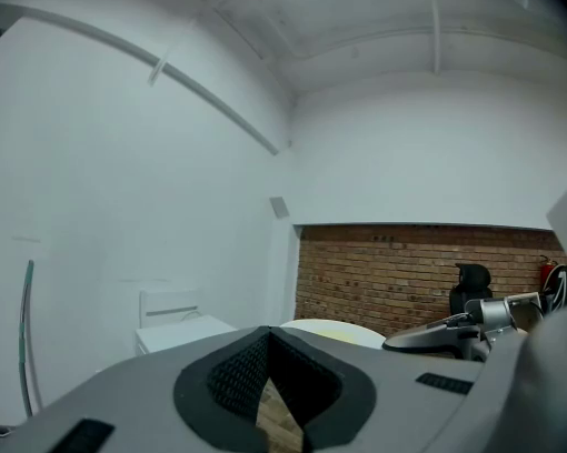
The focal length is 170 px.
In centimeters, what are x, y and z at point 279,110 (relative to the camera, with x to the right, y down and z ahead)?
(-1.9, -124.1, 162.8)

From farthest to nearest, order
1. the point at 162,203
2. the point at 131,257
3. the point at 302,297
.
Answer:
the point at 302,297, the point at 162,203, the point at 131,257

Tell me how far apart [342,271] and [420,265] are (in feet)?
2.14

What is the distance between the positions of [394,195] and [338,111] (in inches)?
41.42

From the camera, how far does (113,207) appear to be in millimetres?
537

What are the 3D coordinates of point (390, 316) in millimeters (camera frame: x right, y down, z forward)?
(903, 718, 1154)

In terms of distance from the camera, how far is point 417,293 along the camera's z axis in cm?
109.7

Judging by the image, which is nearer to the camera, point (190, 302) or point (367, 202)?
point (190, 302)

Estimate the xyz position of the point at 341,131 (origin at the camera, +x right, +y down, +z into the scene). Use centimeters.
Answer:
(57.5, -92.8, 152.1)

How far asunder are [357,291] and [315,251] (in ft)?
1.76

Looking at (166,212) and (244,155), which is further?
(244,155)

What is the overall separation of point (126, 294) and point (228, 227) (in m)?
0.75

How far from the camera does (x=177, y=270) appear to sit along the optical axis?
79.5 cm

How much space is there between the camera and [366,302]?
1286 millimetres

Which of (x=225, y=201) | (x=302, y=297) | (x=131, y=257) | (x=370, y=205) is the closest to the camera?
(x=131, y=257)

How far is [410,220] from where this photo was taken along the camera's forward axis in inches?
44.54

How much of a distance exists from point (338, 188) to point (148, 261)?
147.9 centimetres

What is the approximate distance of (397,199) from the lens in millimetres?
1203

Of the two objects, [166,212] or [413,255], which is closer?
[166,212]

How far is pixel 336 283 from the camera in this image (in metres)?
1.45

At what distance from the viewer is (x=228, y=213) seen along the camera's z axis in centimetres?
113.6

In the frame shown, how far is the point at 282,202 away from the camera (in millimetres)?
1537

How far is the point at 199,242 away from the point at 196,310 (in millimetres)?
417
